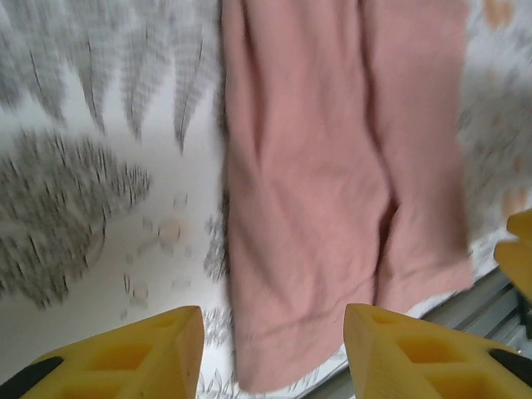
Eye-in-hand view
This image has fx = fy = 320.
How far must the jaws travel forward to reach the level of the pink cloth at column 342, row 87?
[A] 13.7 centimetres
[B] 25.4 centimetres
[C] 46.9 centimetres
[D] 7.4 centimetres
[A] 13.7 centimetres
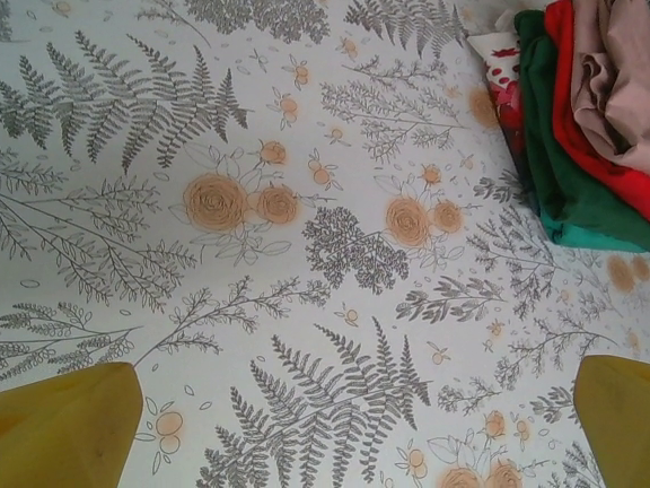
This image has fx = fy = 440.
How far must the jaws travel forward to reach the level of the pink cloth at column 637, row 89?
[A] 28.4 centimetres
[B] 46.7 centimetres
[A] 28.4 centimetres
